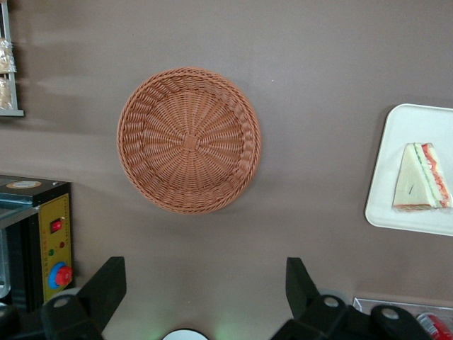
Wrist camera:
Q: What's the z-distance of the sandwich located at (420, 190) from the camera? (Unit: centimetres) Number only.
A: 52.0
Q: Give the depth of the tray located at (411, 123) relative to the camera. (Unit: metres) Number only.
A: 0.561
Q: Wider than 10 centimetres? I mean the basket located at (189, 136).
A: Yes
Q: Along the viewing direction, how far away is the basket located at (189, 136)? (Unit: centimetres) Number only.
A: 58.6
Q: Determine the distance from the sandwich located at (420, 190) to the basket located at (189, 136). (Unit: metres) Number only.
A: 0.469
